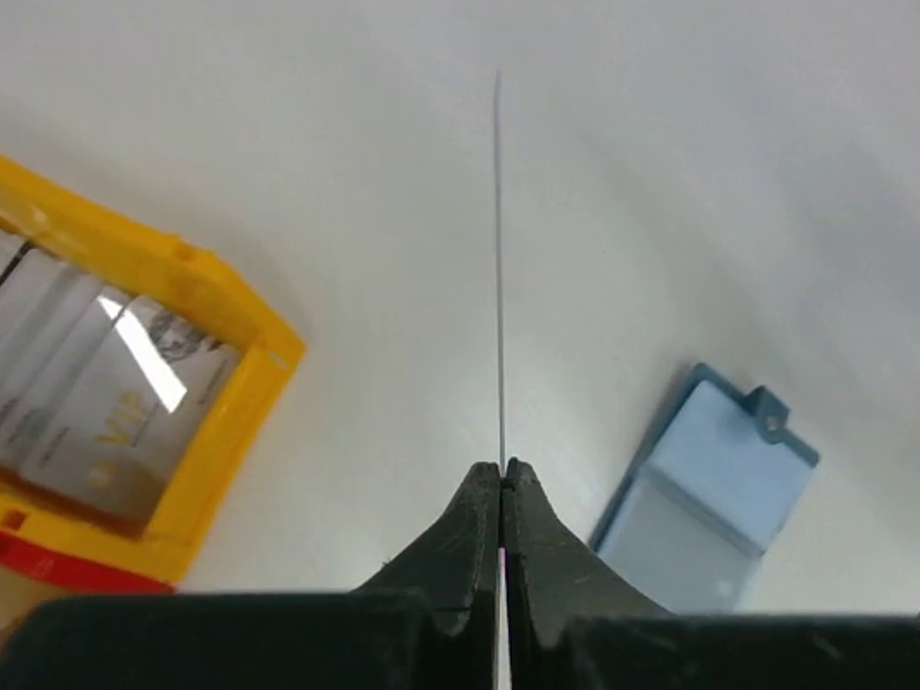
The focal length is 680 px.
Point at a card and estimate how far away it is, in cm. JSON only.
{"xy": [113, 445], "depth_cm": 28.8}
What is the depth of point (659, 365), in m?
0.419
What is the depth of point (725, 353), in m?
0.438
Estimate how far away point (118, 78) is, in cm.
34.2
